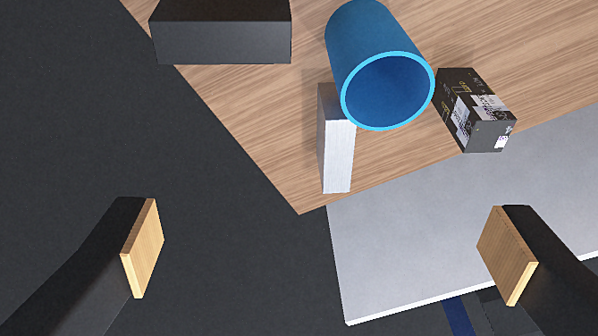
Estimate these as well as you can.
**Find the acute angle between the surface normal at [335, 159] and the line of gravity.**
0°

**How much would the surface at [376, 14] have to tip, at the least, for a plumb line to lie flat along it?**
1°

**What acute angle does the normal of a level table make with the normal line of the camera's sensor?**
45°

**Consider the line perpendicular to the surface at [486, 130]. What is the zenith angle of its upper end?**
0°

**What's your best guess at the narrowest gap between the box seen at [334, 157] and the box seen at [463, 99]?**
13.2 cm

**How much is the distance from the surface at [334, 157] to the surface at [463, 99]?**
18.2 cm

